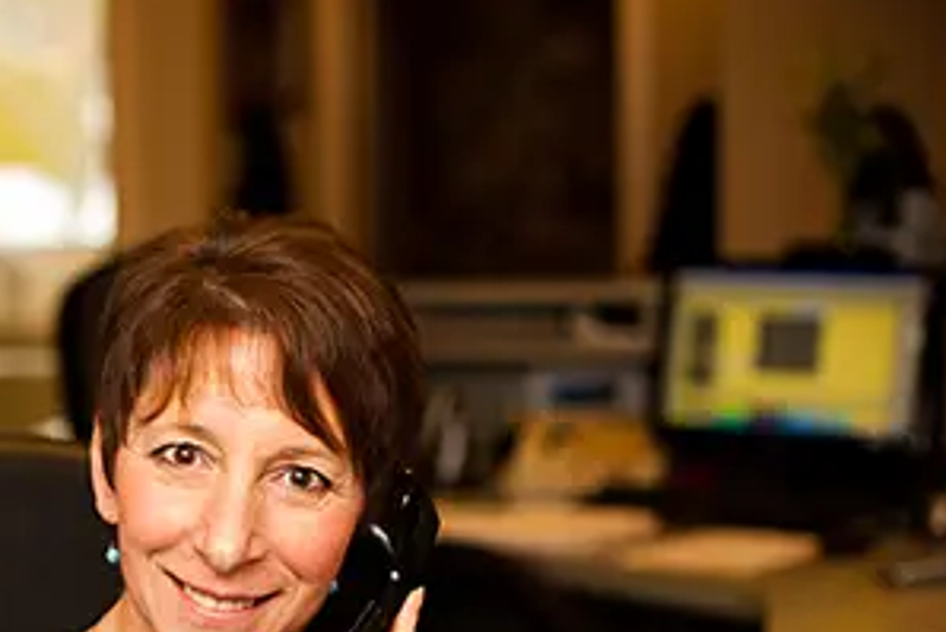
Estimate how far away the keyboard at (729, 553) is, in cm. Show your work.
Opposite edges: (618, 553), (820, 553)
Real span ~ 31.0 cm
Span in the image = 820 - 618 = 202 px
Focal length ~ 2990 px
Depth = focal length * real span / span in the image = 2990 * 31.0 / 202 = 458.9 cm
